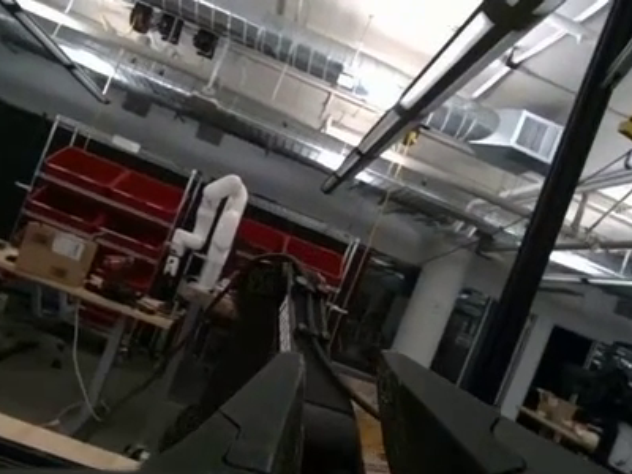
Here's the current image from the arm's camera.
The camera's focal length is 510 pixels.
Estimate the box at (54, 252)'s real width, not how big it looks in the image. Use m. 0.25 meters
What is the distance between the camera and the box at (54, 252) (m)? 2.70 meters
